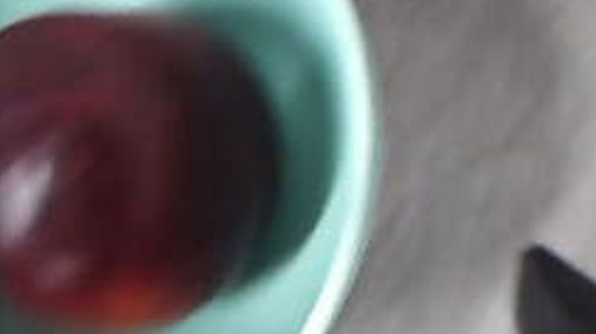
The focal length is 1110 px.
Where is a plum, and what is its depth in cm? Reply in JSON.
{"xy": [114, 152], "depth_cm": 19.1}
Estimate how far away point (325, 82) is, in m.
0.221
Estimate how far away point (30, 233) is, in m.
0.188
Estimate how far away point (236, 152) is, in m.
0.206
